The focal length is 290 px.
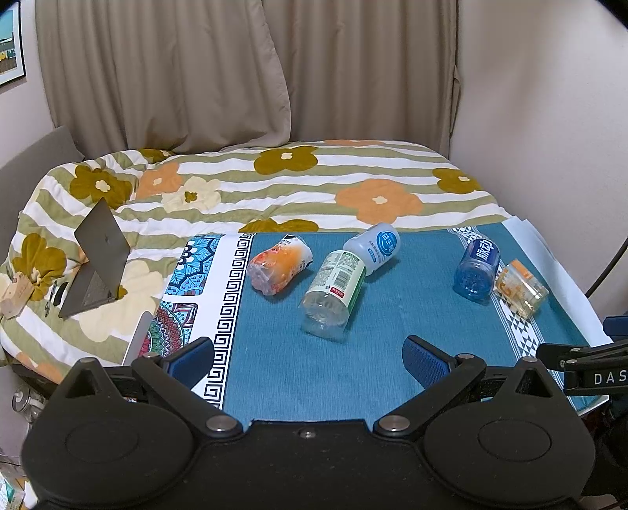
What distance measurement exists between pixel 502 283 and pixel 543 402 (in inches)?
15.12

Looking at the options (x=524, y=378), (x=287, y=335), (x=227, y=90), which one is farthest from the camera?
(x=227, y=90)

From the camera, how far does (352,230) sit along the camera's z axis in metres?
0.804

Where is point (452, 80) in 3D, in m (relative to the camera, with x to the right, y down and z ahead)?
(0.691, -0.926, 1.062)

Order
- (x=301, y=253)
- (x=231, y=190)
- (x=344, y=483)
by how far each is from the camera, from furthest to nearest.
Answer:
(x=231, y=190) → (x=301, y=253) → (x=344, y=483)

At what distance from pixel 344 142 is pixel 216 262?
1.034 metres

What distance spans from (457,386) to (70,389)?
0.393 ft

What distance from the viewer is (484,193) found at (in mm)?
876

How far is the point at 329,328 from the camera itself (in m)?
0.367

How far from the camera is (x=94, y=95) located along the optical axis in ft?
3.200

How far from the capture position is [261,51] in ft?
3.137

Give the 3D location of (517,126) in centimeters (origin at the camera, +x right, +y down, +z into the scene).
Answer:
(78.7, -55.6, 79.8)

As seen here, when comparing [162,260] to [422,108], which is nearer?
[162,260]

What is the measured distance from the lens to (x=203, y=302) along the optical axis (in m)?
0.403

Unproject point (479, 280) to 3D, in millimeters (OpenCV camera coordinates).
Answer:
(238, 11, 363)

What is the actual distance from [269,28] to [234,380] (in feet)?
4.358

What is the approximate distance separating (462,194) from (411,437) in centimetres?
103.5

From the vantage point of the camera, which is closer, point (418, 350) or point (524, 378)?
point (524, 378)

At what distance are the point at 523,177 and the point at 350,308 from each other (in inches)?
39.10

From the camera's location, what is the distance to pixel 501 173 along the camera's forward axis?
0.968 meters

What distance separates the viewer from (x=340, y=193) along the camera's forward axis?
3.073 feet

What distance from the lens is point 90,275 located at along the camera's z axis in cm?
68.8

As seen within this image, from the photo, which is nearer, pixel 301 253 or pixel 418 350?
pixel 418 350
